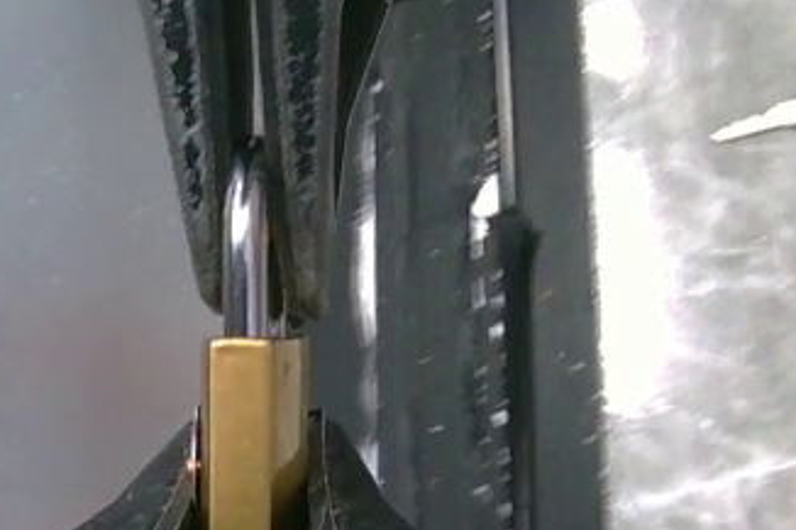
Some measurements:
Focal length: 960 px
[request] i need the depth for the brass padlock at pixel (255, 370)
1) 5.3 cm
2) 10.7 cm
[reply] 2)
